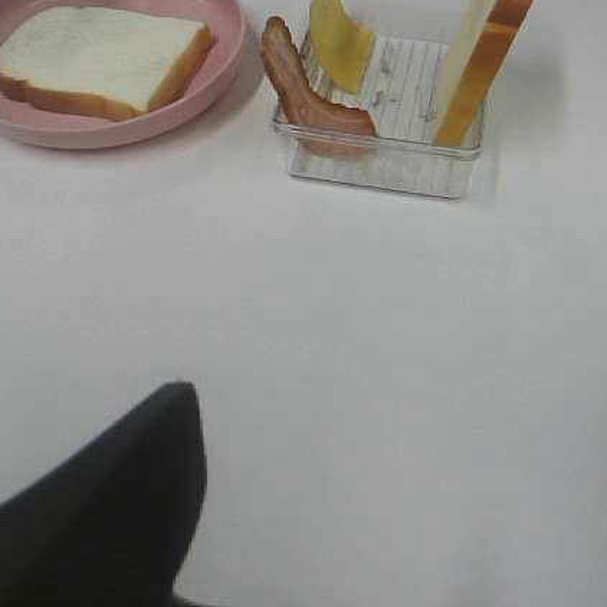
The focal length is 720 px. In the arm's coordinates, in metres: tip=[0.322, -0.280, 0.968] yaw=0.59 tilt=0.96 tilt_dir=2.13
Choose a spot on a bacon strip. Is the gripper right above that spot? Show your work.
Bacon strip: at (305, 107)
Spot straight below the gripper: below the picture
Gap right in the picture ≈ -0.046 m
Gap up in the picture ≈ 0.286 m
Picture right, in the arm's axes = (cos(yaw), sin(yaw)) = (cos(0.59), sin(0.59)) = (0.831, 0.556)
Picture up, in the arm's axes = (-sin(yaw), cos(yaw)) = (-0.556, 0.831)
Move = gap right · picture right + gap up · picture up = -0.046 · (0.831, 0.556) + 0.286 · (-0.556, 0.831) = (-0.197, 0.212) m
Goal = tip + move = (0.322, -0.280) + (-0.197, 0.212) = (0.125, -0.068) m
Length of the move = √((-0.197)² + 0.212²) = 0.289 m
Lined up (within 0.02 m)? 0.289 ≥ 0.02, so no
